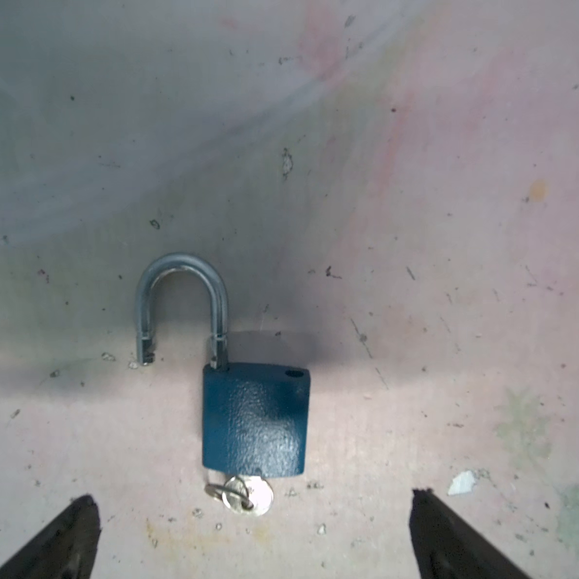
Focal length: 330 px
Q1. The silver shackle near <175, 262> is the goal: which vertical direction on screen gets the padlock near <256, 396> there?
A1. Up.

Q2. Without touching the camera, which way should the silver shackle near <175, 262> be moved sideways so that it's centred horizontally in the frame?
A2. Right.

